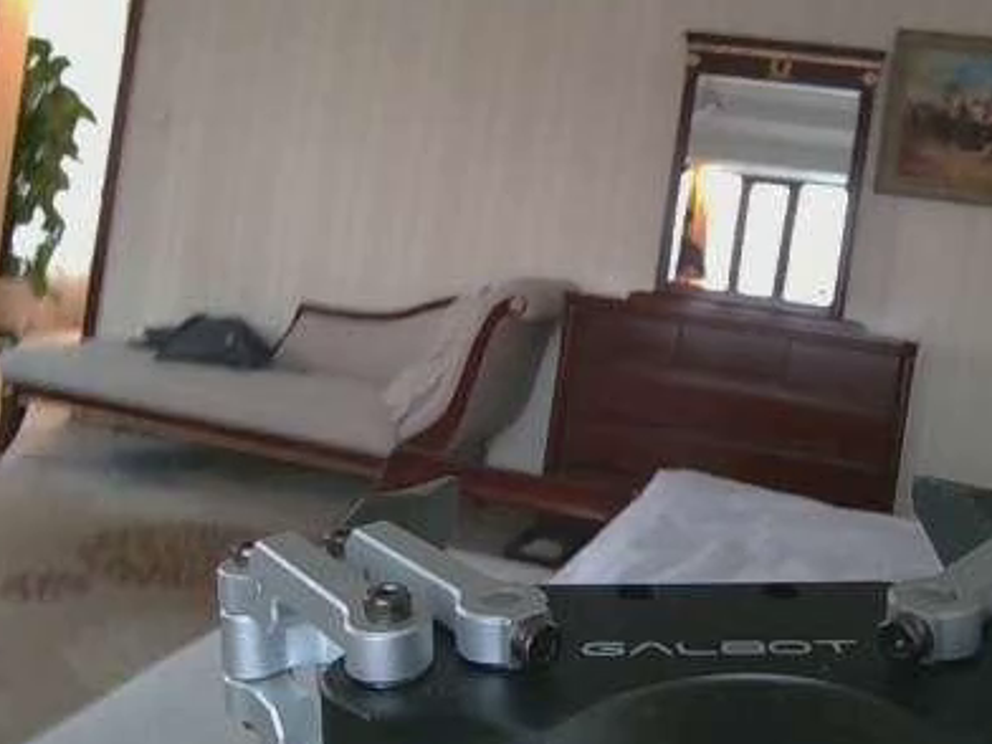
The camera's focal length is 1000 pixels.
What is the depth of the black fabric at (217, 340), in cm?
371.8
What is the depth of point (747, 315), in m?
3.20
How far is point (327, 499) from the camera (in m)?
3.39
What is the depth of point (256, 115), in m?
3.94
